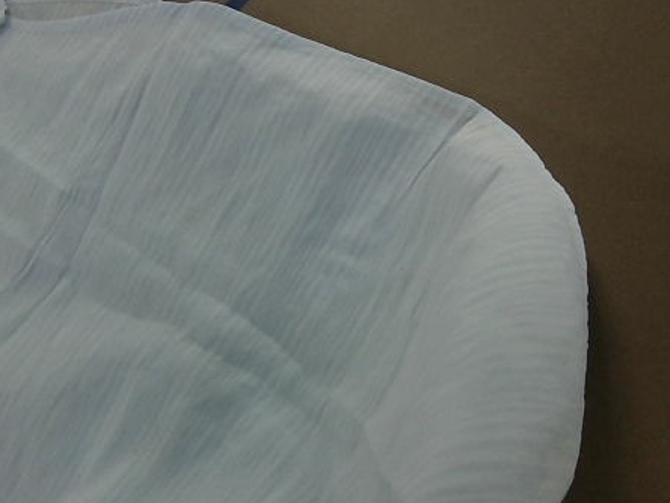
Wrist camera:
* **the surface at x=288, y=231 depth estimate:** 36.5 centimeters.
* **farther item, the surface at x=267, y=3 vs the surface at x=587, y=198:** The surface at x=267, y=3.
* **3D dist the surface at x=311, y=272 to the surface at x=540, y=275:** 15.2 centimeters.
